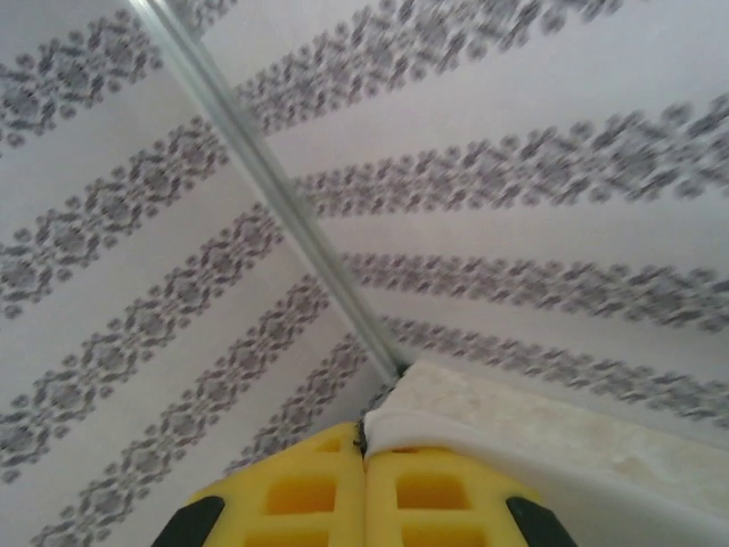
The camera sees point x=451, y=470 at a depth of seven centimetres.
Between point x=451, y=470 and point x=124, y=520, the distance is sixty-four centimetres.
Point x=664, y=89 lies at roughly twenty-seven centimetres from the camera.
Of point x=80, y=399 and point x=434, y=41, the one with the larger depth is point x=80, y=399.
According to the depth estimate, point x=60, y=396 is fifty centimetres from the camera.
